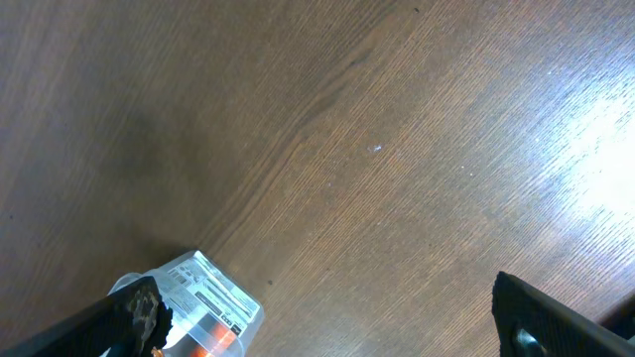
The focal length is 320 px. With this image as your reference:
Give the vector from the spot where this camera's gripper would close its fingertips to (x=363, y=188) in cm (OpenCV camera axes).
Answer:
(4.7, -2.4, 21.5)

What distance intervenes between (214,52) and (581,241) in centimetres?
38.0

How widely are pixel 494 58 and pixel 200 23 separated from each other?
0.274 m

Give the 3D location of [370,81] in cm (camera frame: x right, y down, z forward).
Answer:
(5.1, -8.7, 29.3)

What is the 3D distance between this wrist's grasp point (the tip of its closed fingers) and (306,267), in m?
0.249

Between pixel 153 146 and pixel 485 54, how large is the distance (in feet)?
1.113

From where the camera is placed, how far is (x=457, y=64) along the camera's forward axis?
0.275 m

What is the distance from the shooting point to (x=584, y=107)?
26.0cm

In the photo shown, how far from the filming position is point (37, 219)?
0.407 meters

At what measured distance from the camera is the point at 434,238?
0.995 ft

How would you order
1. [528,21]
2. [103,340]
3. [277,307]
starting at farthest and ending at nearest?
1. [277,307]
2. [528,21]
3. [103,340]

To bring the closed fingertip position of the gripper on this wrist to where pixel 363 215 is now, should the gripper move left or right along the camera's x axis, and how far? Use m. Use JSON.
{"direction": "right", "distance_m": 0.048}

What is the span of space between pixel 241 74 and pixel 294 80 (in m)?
0.054

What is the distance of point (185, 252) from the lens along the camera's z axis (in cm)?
36.6

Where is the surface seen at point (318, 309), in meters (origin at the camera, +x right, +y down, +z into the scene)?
(0.005, 0.141, 0.341)

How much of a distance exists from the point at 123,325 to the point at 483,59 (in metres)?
0.303

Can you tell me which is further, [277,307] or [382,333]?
[277,307]

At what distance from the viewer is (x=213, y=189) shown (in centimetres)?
34.5

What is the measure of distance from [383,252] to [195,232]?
20.5cm

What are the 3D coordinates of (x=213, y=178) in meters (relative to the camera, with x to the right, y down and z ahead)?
(-0.107, 0.002, 0.343)

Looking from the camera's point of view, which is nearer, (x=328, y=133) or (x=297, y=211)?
(x=328, y=133)

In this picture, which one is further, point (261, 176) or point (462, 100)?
point (261, 176)

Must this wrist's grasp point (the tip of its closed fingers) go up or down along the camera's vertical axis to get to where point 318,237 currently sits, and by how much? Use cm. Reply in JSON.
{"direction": "down", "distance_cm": 2.6}

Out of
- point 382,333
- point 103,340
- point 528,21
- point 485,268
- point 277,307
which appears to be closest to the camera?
point 103,340

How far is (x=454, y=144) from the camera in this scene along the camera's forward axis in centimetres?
28.6

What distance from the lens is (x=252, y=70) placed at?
0.315 metres

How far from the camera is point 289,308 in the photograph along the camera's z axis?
1.144 feet
